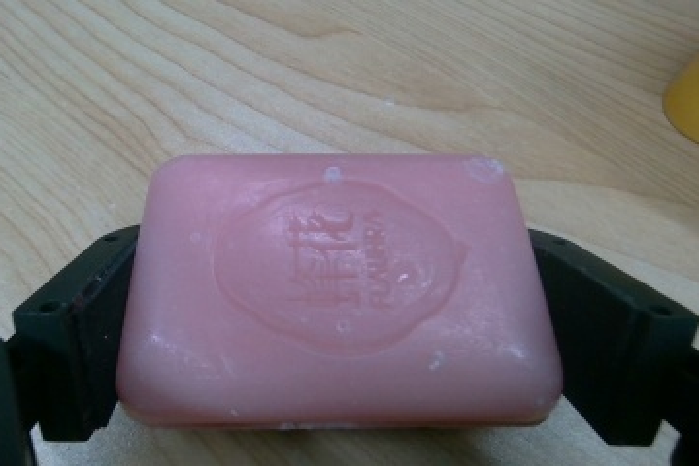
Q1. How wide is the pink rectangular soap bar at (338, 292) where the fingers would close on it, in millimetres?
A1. Roughly 48 millimetres

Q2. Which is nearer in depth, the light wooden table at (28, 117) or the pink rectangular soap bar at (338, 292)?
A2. The pink rectangular soap bar

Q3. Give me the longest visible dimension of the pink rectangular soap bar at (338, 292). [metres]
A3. Roughly 0.072 metres

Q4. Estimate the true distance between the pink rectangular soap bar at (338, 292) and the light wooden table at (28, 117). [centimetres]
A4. Roughly 11.3 centimetres

